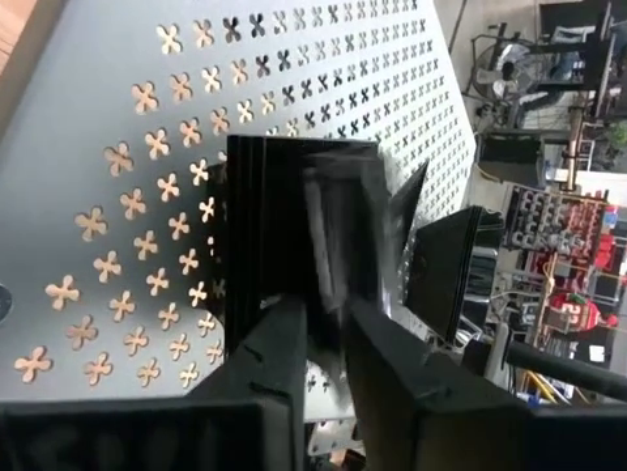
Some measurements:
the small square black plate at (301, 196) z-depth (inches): 4.4
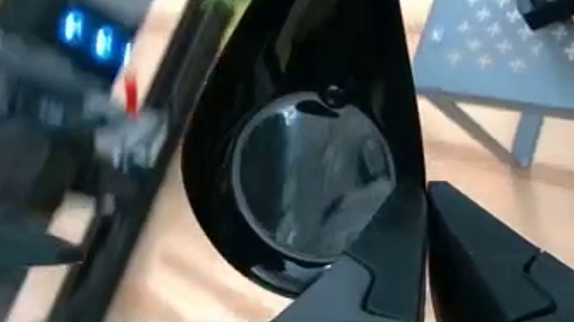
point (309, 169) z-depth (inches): 5.0
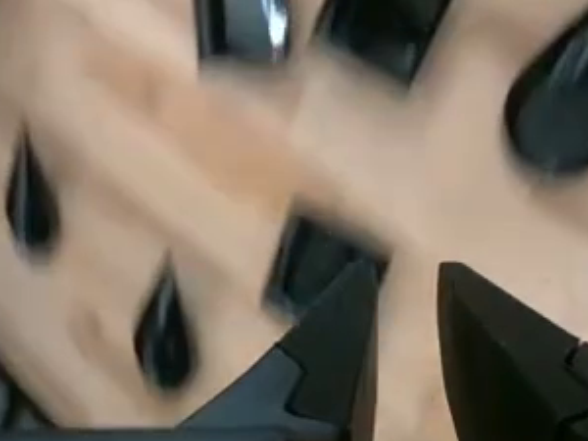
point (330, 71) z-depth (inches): 13.1
